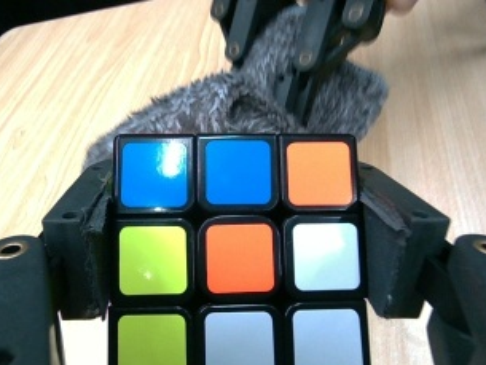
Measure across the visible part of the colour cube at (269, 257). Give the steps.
Real span: about 5.8 cm
Endpoints: (112, 259), (363, 257)
Span in the image = sqrt((363 - 112)^2 + (259 - 257)^2) = 251 px
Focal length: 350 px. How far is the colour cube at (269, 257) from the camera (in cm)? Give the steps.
Distance = focal length * real span / span in the image = 350 * 5.8 / 251 = 8.1 cm
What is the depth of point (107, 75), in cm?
37.7
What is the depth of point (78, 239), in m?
0.071
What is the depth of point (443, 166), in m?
0.207
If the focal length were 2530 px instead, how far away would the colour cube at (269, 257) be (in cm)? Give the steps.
Distance = focal length * real span / span in the image = 2530 * 5.8 / 251 = 58.5 cm
